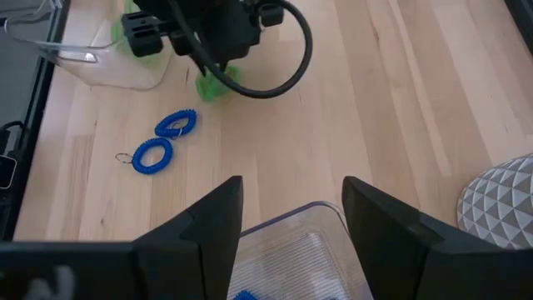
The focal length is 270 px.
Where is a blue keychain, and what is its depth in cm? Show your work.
Position in the image: (184, 115)
Endpoints: (133, 166), (196, 118)
Span in pixels = sqrt((196 - 133)^2 + (166 - 118)^2) = 79 px
Physical span: about 10.5 cm
Distance = focal length * physical span / span in pixels = 270 * 10.5 / 79 = 35.9 cm
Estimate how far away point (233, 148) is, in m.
0.360
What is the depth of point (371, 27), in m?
0.406
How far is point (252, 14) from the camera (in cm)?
30.4
